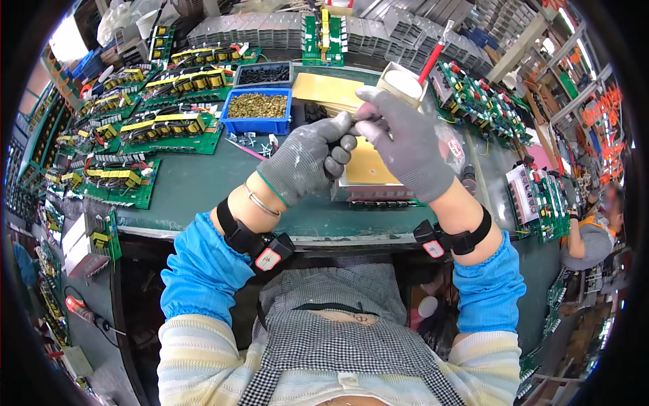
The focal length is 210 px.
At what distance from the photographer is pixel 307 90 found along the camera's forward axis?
0.440 meters

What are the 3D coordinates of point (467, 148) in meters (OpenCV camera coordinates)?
(0.426, -0.150, 0.487)

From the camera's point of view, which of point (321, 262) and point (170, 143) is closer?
point (170, 143)

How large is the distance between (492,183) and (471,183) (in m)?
0.197

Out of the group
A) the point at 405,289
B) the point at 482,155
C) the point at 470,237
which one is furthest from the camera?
the point at 405,289

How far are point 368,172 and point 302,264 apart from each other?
35.3cm

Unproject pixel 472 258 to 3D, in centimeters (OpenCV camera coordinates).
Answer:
(20.4, 7.9, 22.1)

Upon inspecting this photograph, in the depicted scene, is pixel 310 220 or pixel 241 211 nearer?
pixel 241 211

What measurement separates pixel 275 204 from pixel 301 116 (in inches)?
9.96

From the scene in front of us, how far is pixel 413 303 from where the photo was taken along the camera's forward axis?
0.735m

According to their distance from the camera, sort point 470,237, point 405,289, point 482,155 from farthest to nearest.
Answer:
point 405,289
point 482,155
point 470,237

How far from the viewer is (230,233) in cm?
23.5

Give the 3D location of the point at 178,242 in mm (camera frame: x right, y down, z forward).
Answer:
(-196, 57, 228)

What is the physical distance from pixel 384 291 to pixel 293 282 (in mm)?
232

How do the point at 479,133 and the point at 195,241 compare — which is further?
the point at 479,133

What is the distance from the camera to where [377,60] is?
0.573 metres

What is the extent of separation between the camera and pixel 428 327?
2.214 feet

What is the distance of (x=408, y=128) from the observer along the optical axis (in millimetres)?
185

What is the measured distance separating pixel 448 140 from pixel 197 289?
0.589m

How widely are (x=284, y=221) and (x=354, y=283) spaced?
24.8 cm

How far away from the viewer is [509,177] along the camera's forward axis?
0.455 meters

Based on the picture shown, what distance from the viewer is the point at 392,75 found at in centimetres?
39.9

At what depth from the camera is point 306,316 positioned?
26.2 cm
